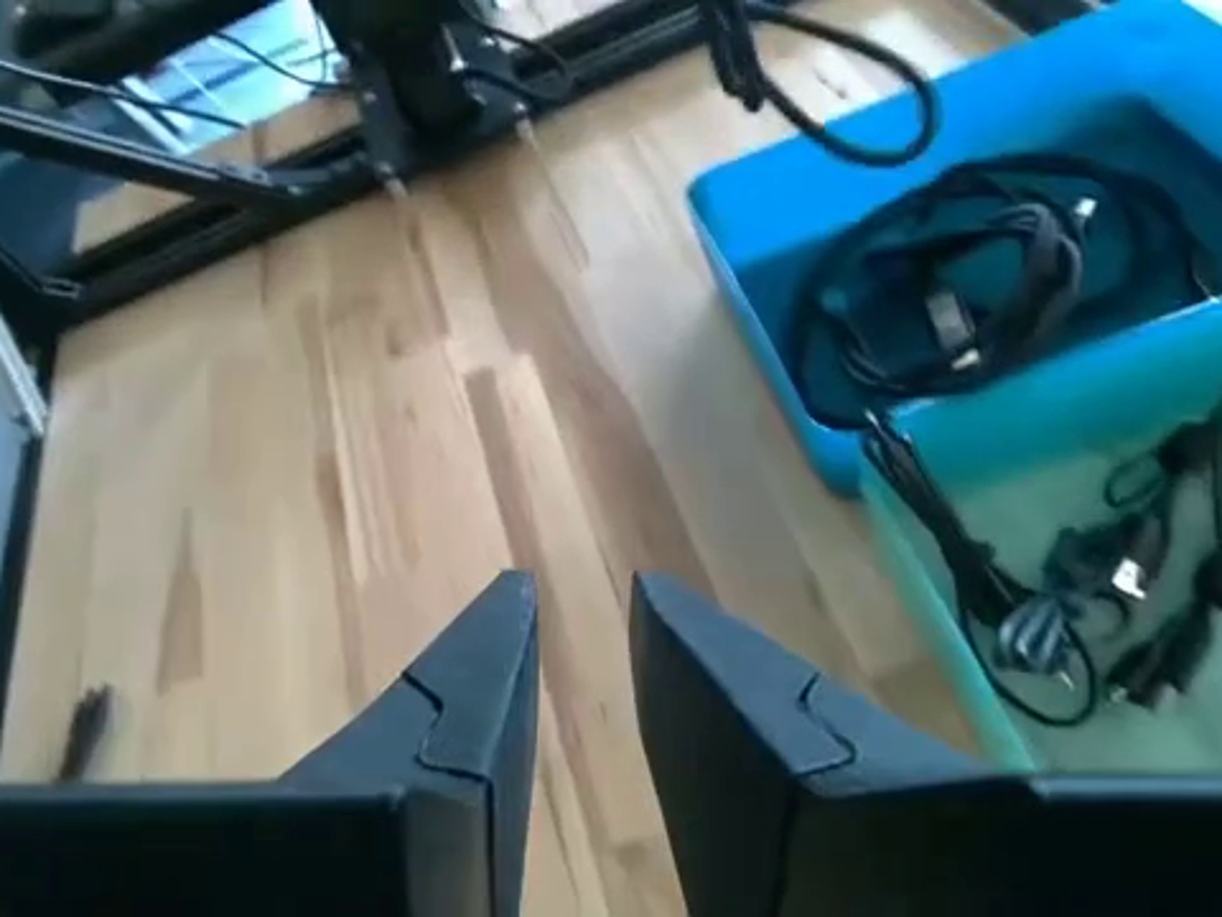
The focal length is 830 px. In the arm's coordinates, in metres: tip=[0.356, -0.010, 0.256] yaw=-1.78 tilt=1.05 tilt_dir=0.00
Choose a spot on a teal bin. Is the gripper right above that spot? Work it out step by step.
Teal bin: at (1111, 587)
Going straight down, the gripper lands at: (788, 914)
Error right in the picture ~ 0.146 m
Error up in the picture ~ 0.104 m
Picture right, in the arm's axes = (cos(yaw), sin(yaw)) = (cos(-1.78), sin(-1.78)) = (-0.208, -0.978)
Picture up, in the arm's axes = (-sin(yaw), cos(yaw)) = (0.978, -0.208)
Move = error right * picture right + error up * picture up = 0.146 * (-0.208, -0.978) + 0.104 * (0.978, -0.208) = (0.071, -0.164) m
Target = tip + move = (0.356, -0.010) + (0.071, -0.164) = (0.427, -0.174) m
Distance to move = sqrt(0.071**2 + (-0.164)**2) = 0.179 m
Lined up (within 0.02 m)? 0.179 >= 0.02, so no
